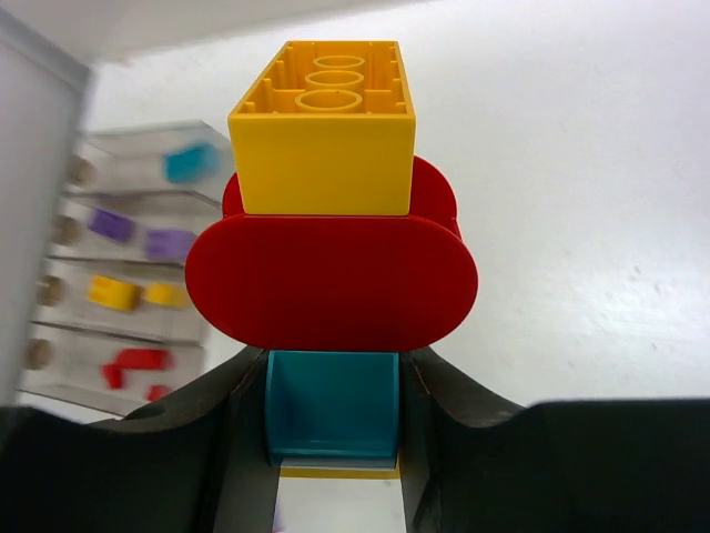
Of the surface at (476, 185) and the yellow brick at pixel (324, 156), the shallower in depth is the yellow brick at pixel (324, 156).
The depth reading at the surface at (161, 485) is 5.5 centimetres.
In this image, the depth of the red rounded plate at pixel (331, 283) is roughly 8.6 centimetres.
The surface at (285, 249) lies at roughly 8.3 centimetres from the camera.
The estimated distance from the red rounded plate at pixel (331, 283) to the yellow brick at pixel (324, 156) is 2.5 centimetres.
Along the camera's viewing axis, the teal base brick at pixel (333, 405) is 10.7 centimetres out.
